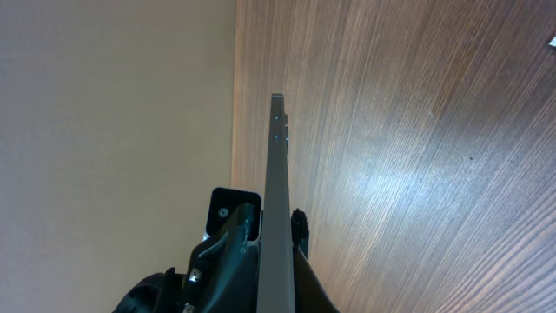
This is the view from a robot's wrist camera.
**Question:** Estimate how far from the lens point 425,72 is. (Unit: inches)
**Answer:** About 13.2in from the camera.

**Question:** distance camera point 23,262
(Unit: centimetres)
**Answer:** Point 23,262 sits about 44.4cm away.

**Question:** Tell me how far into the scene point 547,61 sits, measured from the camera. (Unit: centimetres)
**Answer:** Its depth is about 25.9cm.

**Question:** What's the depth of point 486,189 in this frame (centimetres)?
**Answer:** It's roughly 33.0cm from the lens.

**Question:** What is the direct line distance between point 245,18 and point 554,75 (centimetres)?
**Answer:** Straight line: 43.7cm.

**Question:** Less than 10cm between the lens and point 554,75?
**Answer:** No

